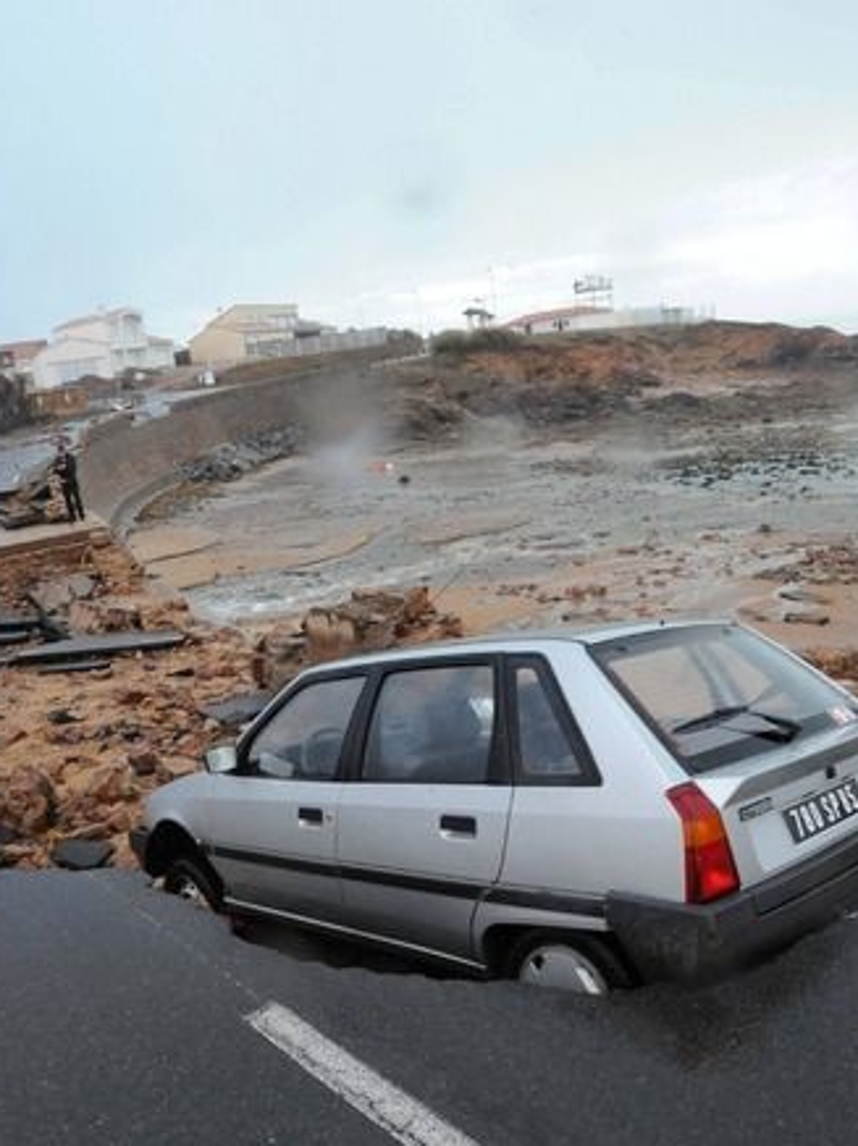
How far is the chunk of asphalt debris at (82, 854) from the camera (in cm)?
587.5
